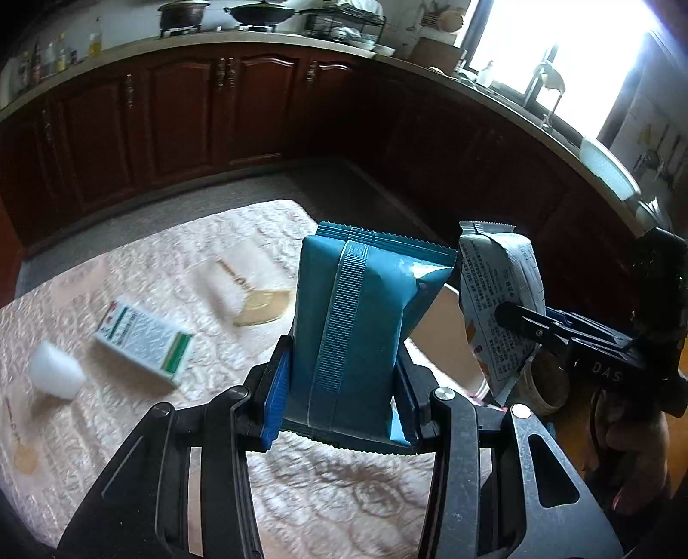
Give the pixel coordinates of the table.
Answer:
(125,427)

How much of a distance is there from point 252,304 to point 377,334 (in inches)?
8.17

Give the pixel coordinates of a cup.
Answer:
(56, 376)

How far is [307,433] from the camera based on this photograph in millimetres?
98

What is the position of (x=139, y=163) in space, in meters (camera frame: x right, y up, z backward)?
(-0.880, 0.528, -0.828)

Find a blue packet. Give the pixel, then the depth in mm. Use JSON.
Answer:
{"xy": [361, 327], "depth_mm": 95}

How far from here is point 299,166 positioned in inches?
57.82

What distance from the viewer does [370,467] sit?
18.2 cm

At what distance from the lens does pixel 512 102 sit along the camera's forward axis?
1070mm

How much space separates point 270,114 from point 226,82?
12.01 inches

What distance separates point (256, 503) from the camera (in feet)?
0.499

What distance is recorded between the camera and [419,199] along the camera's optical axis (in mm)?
1321

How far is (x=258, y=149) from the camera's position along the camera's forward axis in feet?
3.980

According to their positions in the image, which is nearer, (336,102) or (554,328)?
(554,328)

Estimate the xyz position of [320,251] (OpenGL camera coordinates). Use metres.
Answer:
(-0.008, 0.013, -0.101)

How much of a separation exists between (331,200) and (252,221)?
1071 mm

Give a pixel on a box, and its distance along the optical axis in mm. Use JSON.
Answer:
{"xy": [144, 340], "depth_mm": 189}

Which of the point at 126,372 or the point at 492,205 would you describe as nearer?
the point at 126,372

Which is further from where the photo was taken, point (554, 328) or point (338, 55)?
point (338, 55)

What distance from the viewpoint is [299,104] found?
44.20 inches

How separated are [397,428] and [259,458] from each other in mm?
152
